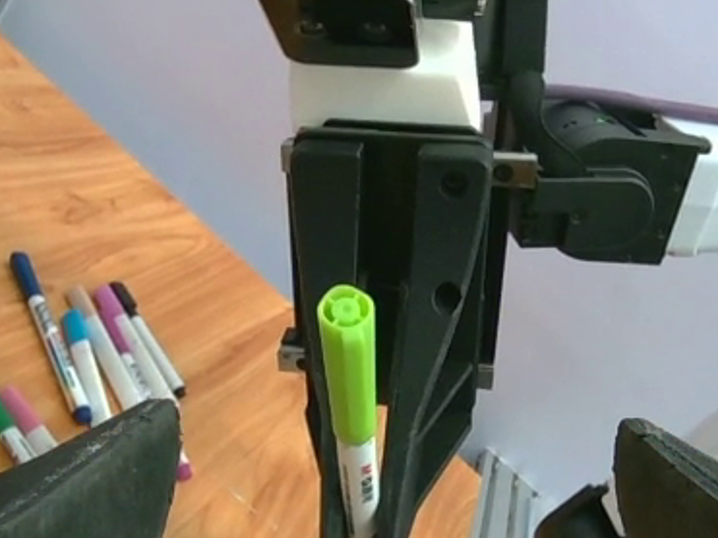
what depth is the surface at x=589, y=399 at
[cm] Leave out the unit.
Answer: 79.1
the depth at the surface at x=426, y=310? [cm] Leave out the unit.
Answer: 22.0
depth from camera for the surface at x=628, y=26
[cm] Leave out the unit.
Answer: 70.3
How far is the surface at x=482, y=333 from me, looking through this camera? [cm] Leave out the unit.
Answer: 26.0
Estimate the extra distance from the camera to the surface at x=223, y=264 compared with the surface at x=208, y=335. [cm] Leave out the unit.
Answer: 11.7
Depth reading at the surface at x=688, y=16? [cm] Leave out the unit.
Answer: 68.9
